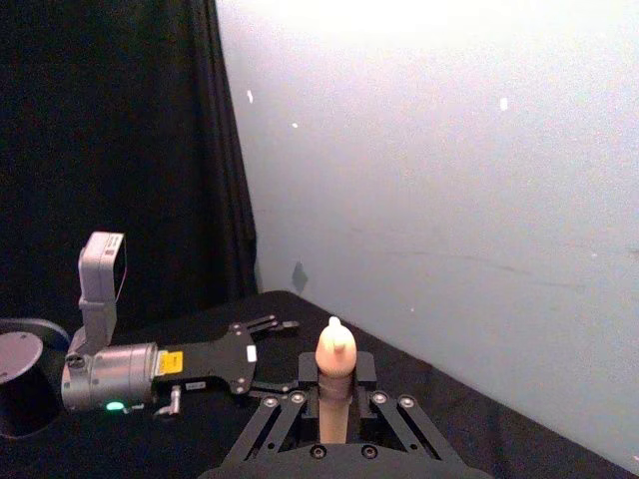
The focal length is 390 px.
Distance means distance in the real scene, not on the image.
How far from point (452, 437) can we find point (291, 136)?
0.585 meters

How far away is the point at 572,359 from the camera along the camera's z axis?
1.346 feet

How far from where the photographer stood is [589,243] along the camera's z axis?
37.4 cm

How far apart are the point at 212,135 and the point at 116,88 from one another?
22.3cm

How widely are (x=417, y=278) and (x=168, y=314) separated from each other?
2.197 ft

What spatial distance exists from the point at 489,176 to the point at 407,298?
0.761ft

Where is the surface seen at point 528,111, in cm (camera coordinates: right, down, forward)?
(21.4, -13.0, 39.5)

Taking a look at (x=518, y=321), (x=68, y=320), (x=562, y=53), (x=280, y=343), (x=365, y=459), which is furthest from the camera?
(x=68, y=320)

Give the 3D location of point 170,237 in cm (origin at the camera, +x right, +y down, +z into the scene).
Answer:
(-35.7, -0.7, 95.6)

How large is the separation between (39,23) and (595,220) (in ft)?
3.213

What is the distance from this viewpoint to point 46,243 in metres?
0.809

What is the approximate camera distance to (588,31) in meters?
0.341

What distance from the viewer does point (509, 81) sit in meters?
0.405

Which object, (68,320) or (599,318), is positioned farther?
(68,320)

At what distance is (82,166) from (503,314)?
84.3 cm

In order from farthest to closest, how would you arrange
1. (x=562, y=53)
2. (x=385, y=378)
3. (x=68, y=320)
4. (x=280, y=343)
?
1. (x=68, y=320)
2. (x=280, y=343)
3. (x=385, y=378)
4. (x=562, y=53)

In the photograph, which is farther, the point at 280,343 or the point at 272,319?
the point at 280,343

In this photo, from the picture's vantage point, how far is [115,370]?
0.356m

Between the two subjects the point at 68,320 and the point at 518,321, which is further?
the point at 68,320

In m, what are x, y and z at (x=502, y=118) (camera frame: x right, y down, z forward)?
(0.199, -0.131, 0.419)

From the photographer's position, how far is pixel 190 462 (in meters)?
0.436

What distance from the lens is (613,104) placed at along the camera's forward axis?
33.6cm

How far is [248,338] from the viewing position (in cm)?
41.2
